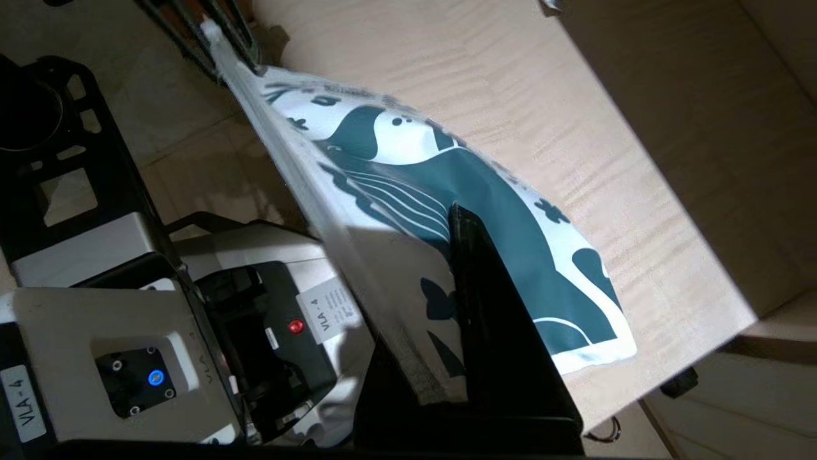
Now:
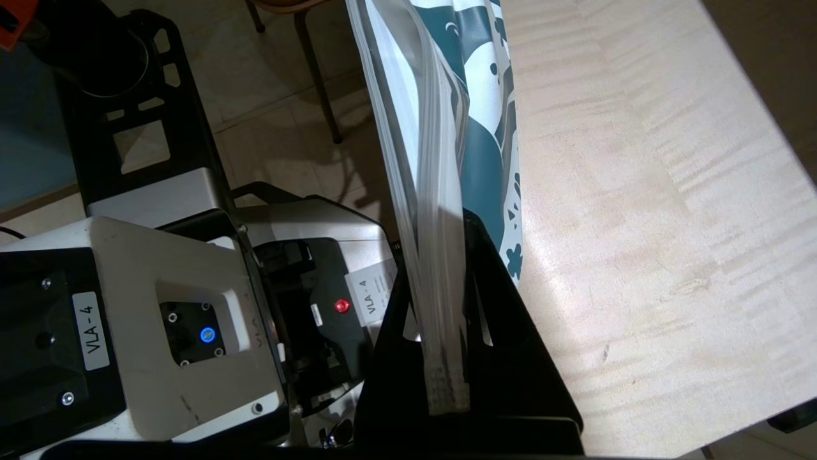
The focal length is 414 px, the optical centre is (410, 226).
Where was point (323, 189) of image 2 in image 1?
[268, 211]
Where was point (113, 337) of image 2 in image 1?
[48, 405]
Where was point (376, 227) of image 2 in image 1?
[321, 247]
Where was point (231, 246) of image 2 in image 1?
[171, 288]
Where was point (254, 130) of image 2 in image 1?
[191, 157]
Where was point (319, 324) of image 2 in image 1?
[275, 348]
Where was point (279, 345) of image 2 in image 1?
[231, 377]
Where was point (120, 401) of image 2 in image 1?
out of view
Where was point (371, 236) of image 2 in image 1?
[318, 254]
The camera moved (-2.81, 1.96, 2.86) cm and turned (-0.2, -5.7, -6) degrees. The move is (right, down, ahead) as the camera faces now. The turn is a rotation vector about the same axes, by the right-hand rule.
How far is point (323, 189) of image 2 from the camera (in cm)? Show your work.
Match in image 1: (268, 211)
Lens distortion: small
Corrected for the turn = (268, 211) rotated by (0.2, 5.7, 6) degrees = (315, 198)
Shift in y = 198 − 189 = 9 px, too small to triangulate
Depth ≈ 108.0 cm
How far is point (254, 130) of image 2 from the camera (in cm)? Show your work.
Match in image 1: (191, 157)
Lens distortion: small
Corrected for the turn = (191, 157) rotated by (0.2, 5.7, 6) degrees = (249, 139)
Shift in y = 139 − 130 = 9 px, too small to triangulate
Depth ≈ 112.3 cm
